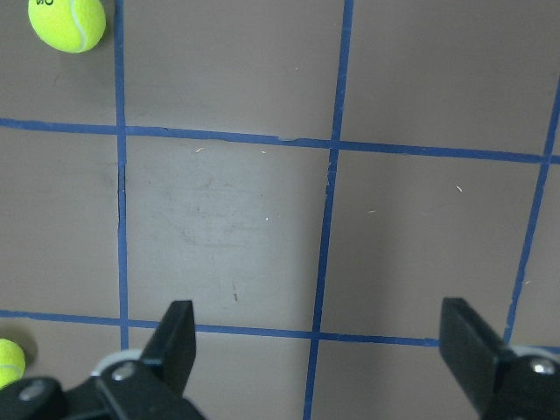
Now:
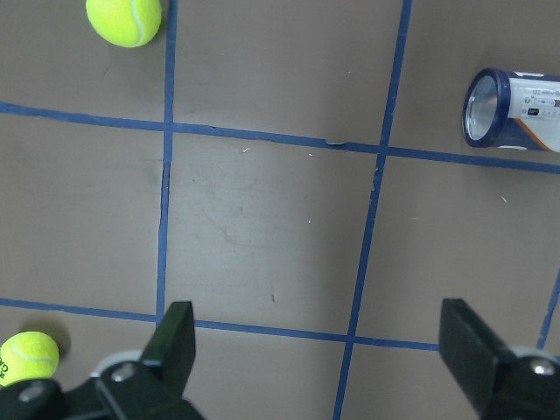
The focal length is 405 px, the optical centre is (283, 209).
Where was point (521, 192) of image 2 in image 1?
[476, 180]
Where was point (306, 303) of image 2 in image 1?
[268, 300]
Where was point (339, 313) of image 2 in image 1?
[301, 310]
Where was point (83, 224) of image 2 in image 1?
[43, 230]
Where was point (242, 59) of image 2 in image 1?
[190, 60]
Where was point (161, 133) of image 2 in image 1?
[114, 136]
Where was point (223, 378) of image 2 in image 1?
[190, 379]
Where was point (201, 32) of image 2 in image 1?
[148, 36]
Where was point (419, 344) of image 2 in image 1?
[384, 338]
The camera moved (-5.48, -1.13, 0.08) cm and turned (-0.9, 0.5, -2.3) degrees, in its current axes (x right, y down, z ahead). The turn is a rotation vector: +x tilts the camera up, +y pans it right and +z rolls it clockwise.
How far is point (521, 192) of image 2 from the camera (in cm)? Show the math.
Same point in image 1: (476, 180)
Lens distortion: small
Corrected for the turn = (476, 180) rotated by (0.9, -0.5, 2.3) degrees = (473, 181)
Parallax in x = 473 - 521 = -48 px
Pixels from centre = 473 - 283 = 190 px
Depth = (focal length * move right - pixels from centre * move ahead) / parallax = (405 * (-5.48) - 190 * 0.08) / (-48) = (-2219.4 - 15.2) / (-48) = -2234.6 / (-48) = 46.6 cm
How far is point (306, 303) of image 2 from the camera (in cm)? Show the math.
Same point in image 1: (268, 300)
Lens distortion: small
Corrected for the turn = (268, 300) rotated by (0.9, -0.5, 2.3) degrees = (261, 293)
Parallax in x = 261 - 306 = -45 px
Pixels from centre = 261 - 283 = -22 px
Depth = (focal length * move right - pixels from centre * move ahead) / parallax = (405 * (-5.48) - (-22) * 0.08) / (-45) = (-2219.4 - (-1.76)) / (-45) = -2217.64 / (-45) = 49.3 cm
